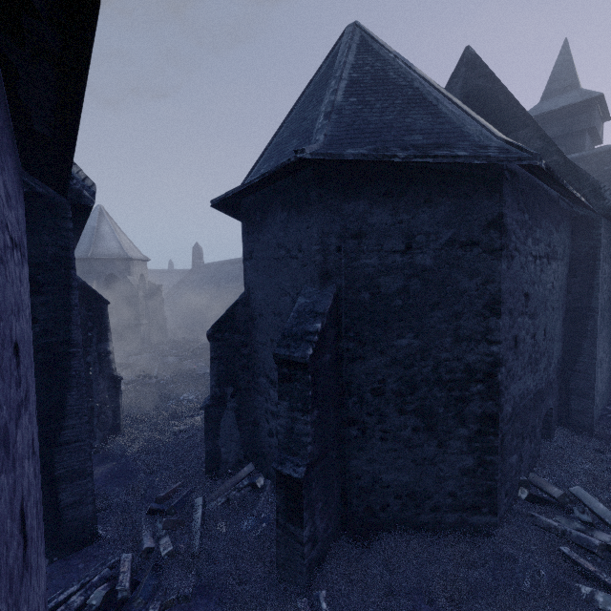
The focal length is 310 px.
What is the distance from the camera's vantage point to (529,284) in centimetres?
667

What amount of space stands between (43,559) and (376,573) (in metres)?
4.78

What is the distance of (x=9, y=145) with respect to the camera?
10.2 ft

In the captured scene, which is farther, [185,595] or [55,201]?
[55,201]

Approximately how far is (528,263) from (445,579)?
613 cm

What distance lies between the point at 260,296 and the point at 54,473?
5.27 m

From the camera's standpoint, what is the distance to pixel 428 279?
5582mm

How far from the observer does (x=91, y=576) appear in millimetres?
5434

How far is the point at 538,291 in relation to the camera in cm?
718

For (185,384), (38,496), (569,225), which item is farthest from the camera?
(185,384)

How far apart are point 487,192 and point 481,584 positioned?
21.4ft

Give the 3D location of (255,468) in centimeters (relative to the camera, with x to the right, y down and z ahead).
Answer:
(-127, 413, 775)

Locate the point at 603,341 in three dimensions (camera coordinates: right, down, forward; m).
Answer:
(9.74, 1.17, 9.98)

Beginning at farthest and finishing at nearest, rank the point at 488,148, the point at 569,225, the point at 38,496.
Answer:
the point at 569,225, the point at 488,148, the point at 38,496

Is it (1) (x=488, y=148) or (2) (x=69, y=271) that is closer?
(1) (x=488, y=148)

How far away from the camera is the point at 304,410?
4918mm

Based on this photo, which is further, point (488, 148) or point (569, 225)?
point (569, 225)

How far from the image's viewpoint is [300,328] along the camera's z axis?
523 centimetres

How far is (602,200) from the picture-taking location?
8703mm

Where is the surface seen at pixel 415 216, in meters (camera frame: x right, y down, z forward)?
(1.99, -1.61, 5.50)

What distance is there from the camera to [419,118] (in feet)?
18.8

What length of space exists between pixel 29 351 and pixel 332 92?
262 inches

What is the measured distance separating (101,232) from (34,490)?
27365mm
